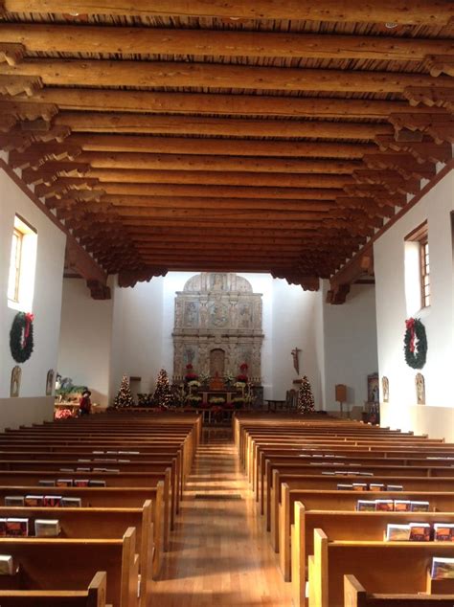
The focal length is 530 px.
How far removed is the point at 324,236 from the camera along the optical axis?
1302 cm

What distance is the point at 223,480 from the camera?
27.2 ft

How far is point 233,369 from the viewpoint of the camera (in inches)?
933

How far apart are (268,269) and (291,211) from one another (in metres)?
5.76

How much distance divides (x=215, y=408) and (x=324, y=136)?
12.0 meters

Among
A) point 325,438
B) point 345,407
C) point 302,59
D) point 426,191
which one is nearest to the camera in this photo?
point 302,59

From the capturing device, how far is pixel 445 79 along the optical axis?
638 centimetres

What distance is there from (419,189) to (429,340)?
2.64 meters

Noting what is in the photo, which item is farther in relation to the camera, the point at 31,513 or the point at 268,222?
the point at 268,222

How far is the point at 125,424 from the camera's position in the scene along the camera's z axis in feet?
31.6

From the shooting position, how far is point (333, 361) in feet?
54.3

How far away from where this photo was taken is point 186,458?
775cm

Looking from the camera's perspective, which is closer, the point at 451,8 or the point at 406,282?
the point at 451,8

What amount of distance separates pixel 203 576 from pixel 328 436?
444 cm

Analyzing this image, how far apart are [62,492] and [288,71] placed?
528 cm

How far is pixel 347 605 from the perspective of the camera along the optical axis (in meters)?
1.85

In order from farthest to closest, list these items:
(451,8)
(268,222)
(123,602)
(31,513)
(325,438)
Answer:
1. (268,222)
2. (325,438)
3. (451,8)
4. (31,513)
5. (123,602)

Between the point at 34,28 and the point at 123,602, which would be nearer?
the point at 123,602

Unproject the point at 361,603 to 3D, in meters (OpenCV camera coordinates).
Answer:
(0.43, 0.96, 1.70)

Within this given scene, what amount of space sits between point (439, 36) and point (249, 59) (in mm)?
2107

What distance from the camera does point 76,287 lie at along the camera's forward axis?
1641 cm

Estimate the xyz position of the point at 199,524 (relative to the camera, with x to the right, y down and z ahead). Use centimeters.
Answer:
(-29, 231, 556)

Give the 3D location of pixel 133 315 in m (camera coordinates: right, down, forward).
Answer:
(-3.48, 0.45, 19.81)
